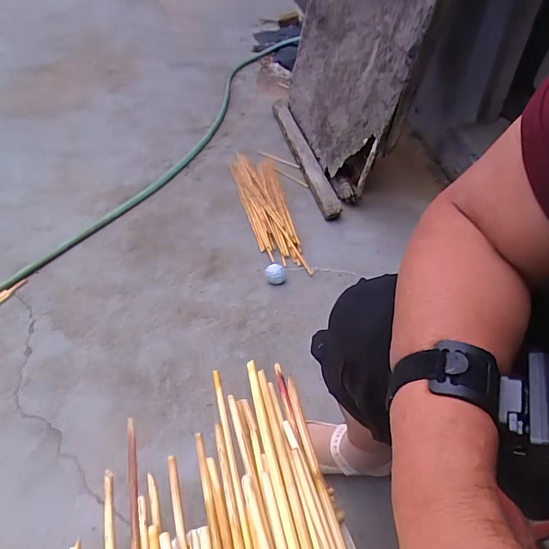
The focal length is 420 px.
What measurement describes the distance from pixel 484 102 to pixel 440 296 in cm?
125.0

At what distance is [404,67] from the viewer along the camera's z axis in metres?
0.94

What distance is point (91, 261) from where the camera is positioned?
1115 millimetres

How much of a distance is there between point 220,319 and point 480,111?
3.380 ft

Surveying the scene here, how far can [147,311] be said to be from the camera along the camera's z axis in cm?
100.3

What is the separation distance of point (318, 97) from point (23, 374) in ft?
3.93

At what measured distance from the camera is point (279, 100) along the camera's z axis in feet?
5.92

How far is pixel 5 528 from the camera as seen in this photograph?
2.262 ft

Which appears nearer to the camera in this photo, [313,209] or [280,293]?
[280,293]

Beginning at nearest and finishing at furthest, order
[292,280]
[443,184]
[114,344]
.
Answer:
[114,344] → [292,280] → [443,184]

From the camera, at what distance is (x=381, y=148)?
1.08m

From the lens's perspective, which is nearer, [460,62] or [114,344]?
[114,344]

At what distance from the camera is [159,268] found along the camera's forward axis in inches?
43.13

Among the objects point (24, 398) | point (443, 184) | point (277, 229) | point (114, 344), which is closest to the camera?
point (24, 398)

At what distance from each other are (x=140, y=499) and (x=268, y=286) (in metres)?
0.64

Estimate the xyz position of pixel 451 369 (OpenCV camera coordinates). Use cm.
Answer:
(9.8, 5.2, 23.0)

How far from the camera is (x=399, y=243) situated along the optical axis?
45.17 inches

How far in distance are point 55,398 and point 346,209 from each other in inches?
34.64

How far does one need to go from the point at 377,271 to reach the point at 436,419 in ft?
2.94

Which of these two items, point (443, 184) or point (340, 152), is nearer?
point (340, 152)

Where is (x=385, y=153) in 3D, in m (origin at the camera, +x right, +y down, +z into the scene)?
(0.294, -0.322, 1.104)

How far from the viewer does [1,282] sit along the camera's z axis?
1.05 m

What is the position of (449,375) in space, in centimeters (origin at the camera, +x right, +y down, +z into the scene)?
(9.6, 5.6, 22.9)
